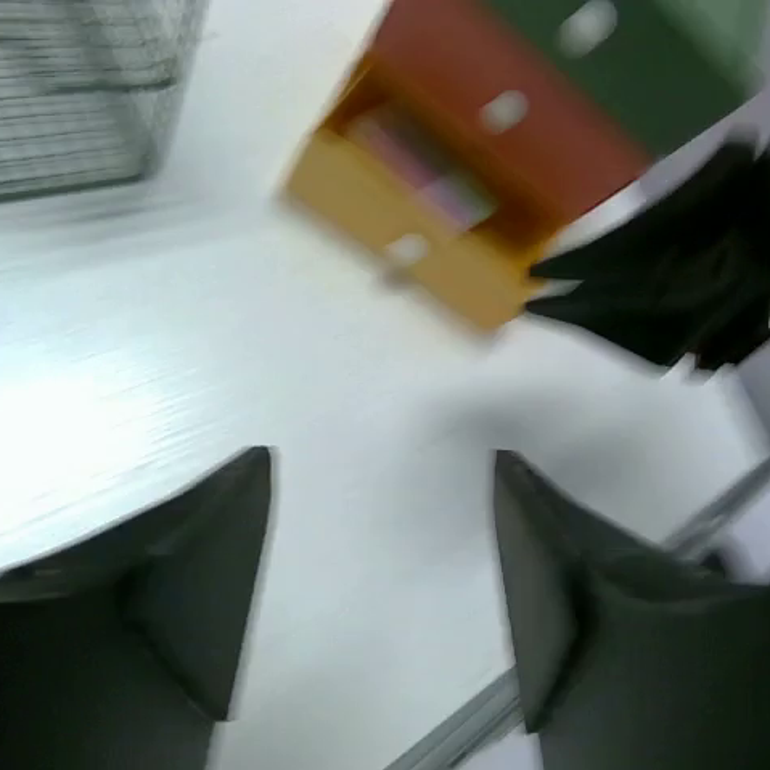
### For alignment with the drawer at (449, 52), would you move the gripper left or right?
right

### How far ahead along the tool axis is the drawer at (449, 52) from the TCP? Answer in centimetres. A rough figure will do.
32

